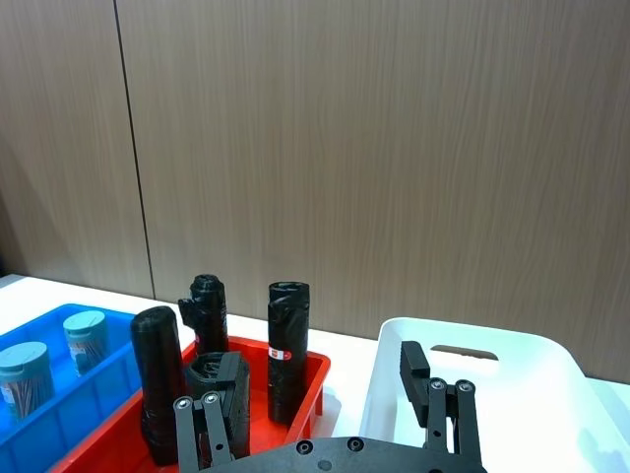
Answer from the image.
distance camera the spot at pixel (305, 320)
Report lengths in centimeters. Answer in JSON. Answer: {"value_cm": 43.1}
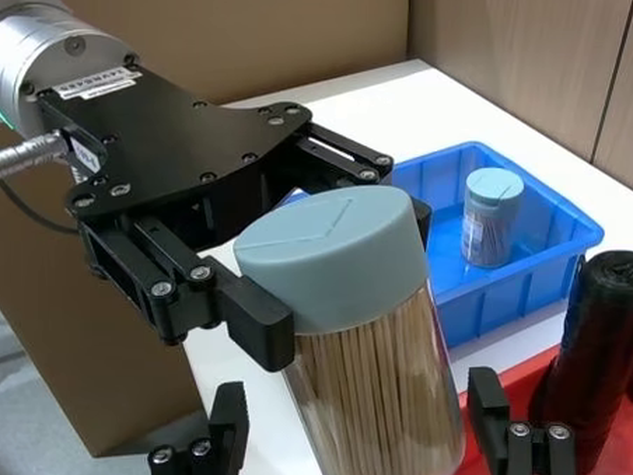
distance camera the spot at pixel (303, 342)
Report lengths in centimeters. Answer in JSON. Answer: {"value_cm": 13.7}
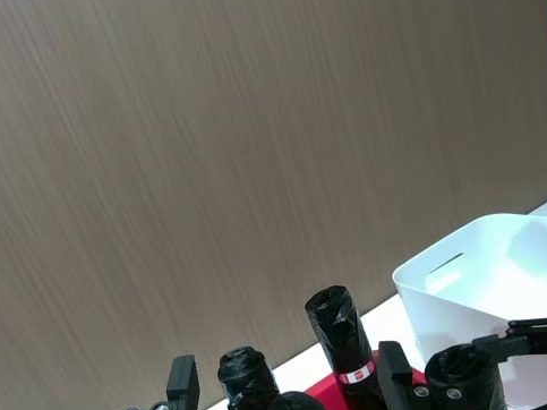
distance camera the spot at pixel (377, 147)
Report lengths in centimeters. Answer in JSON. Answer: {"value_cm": 64.4}
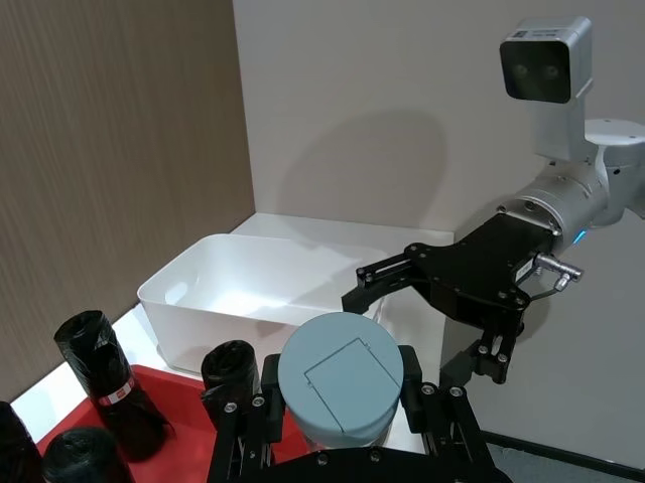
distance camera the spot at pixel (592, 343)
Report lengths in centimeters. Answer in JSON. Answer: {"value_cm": 91.1}
